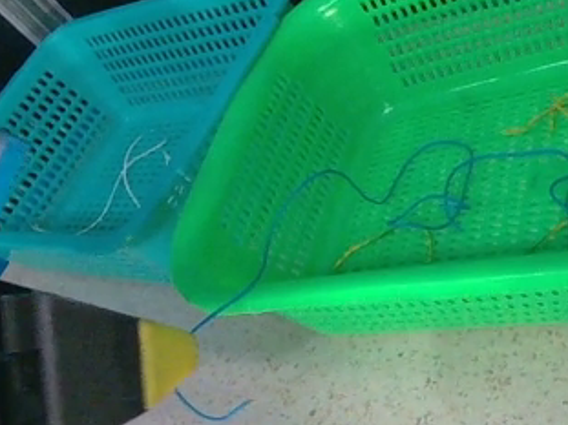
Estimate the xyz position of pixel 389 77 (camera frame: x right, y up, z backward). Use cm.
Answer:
(7.7, 9.7, -52.5)

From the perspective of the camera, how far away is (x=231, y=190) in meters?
0.450

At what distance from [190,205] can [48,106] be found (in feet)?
1.252

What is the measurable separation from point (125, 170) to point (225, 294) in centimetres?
39.2

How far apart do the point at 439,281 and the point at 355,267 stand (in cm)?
17.5

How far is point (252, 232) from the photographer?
45.2 cm

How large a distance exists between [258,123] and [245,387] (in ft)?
0.561

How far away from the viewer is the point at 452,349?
382mm

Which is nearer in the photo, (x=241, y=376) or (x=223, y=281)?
(x=223, y=281)

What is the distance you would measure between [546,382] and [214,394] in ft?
0.738

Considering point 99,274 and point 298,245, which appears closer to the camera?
point 298,245

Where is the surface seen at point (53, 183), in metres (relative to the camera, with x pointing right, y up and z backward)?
(-0.226, 0.026, -0.759)

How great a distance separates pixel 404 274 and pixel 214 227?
0.528 ft

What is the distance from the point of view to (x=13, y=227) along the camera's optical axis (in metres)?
0.730

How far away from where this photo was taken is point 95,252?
0.456m

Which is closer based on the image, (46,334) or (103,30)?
(46,334)

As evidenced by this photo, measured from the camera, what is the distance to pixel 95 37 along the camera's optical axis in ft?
2.442

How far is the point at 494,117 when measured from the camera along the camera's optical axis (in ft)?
1.548

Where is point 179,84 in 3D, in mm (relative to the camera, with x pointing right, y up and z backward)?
(-97, 120, -725)

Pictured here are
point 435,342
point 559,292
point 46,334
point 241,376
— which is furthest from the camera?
point 241,376

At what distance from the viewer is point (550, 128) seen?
43.2 cm

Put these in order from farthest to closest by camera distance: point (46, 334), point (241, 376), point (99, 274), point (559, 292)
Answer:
point (99, 274) > point (241, 376) > point (559, 292) > point (46, 334)

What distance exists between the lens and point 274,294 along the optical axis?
0.342m
